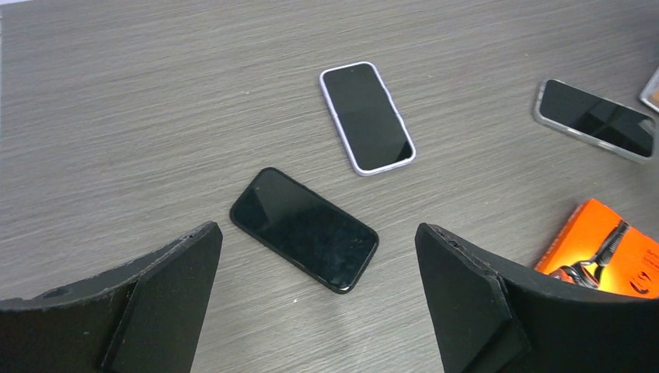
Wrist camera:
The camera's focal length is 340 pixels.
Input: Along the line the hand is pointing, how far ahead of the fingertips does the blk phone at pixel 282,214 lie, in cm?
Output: About 12.6 cm.
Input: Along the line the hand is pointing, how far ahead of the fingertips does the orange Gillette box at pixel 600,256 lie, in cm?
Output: About 8.5 cm.
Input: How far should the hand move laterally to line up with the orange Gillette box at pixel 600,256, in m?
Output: Right by 0.288 m.
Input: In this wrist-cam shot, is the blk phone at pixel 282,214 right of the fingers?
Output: No.
